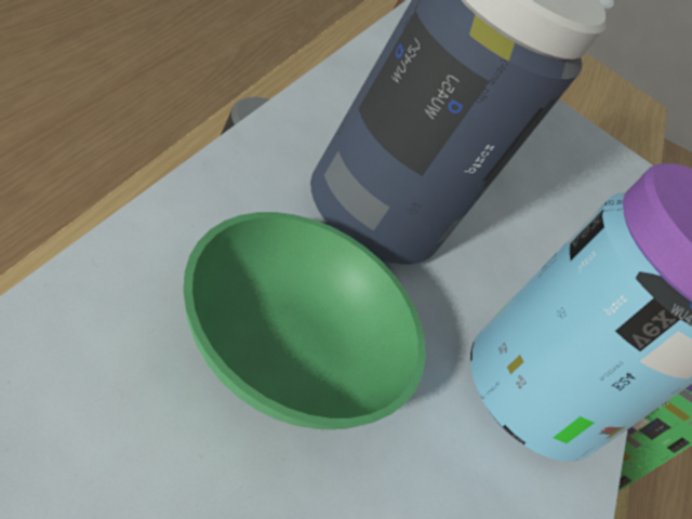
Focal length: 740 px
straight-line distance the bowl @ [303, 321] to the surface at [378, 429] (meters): 0.050
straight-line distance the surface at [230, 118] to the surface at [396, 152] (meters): 0.397
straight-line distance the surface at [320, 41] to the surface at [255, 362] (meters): 0.851
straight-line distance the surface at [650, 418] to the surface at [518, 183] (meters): 0.279
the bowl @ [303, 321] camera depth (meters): 0.288
